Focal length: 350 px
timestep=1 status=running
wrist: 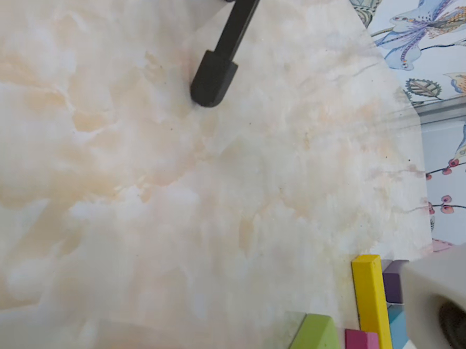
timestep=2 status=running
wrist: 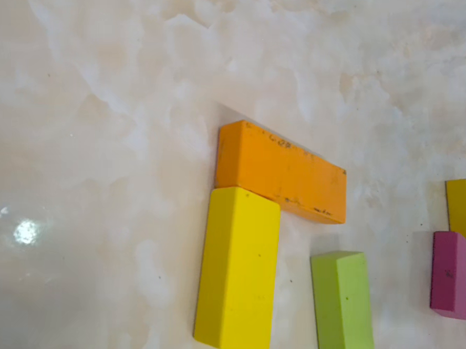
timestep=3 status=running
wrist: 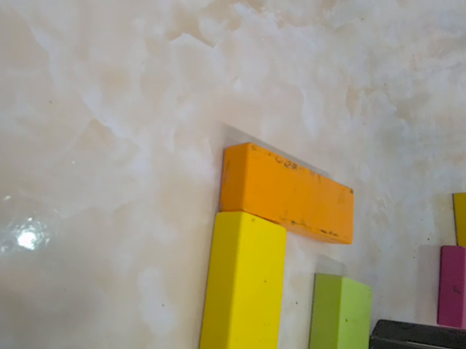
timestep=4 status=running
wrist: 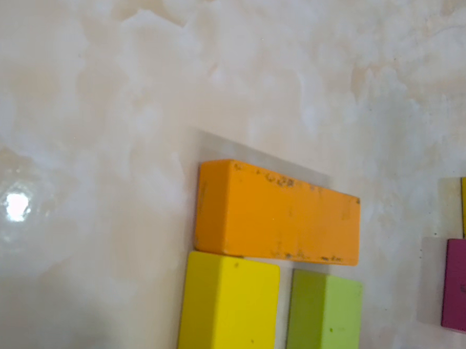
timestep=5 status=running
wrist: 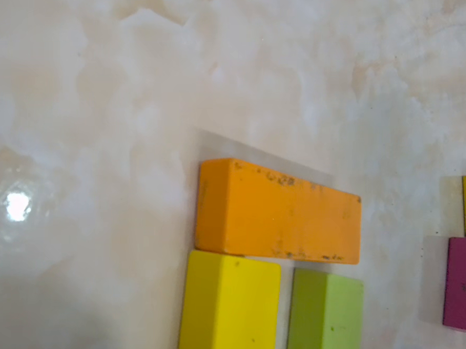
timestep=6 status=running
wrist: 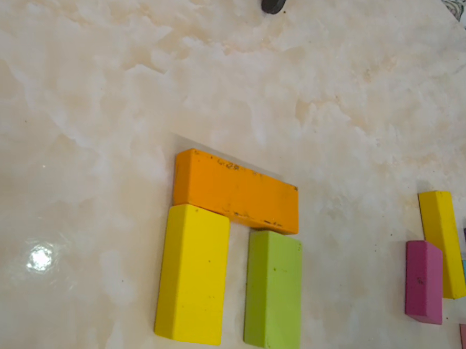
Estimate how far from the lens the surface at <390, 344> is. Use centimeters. roughly 31.6 cm
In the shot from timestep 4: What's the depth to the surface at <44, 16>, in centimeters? roughly 8.4 cm
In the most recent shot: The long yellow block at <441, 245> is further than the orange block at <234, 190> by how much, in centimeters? roughly 18.3 cm
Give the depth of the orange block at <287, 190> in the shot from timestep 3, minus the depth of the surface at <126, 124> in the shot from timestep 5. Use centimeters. 7.2 cm
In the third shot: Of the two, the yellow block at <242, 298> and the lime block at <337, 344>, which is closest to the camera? the yellow block
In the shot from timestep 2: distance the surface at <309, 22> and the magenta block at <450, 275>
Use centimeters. roughly 22.0 cm
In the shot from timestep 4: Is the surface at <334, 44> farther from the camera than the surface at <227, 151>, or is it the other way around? the surface at <334, 44>
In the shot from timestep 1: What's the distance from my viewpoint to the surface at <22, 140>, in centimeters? roughly 9.1 cm
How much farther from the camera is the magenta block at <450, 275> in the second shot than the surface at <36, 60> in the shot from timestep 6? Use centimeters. 18.9 cm
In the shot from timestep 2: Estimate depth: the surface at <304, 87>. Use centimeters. roughly 22.7 cm
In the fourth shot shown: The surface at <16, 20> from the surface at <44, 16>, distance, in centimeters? roughly 0.8 cm
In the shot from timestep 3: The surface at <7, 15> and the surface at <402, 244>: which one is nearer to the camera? the surface at <7, 15>
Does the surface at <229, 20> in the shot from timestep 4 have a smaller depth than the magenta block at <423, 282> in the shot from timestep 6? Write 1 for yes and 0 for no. 1
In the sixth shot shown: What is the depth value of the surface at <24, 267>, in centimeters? roughly 12.3 cm
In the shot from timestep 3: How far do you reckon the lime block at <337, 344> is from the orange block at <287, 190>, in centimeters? roughly 7.8 cm
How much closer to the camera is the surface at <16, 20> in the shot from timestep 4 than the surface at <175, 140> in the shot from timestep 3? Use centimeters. 6.7 cm
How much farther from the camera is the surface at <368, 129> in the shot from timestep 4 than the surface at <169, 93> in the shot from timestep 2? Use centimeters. 7.6 cm
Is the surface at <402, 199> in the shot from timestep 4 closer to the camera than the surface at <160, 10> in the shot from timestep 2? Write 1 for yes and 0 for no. 0
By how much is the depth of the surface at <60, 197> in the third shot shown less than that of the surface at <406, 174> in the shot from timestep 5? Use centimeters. 15.6 cm
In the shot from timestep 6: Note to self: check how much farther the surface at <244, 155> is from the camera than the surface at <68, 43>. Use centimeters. roughly 7.7 cm
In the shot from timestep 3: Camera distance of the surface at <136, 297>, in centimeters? roughly 12.1 cm
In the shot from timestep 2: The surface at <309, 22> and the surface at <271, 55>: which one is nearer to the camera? the surface at <271, 55>
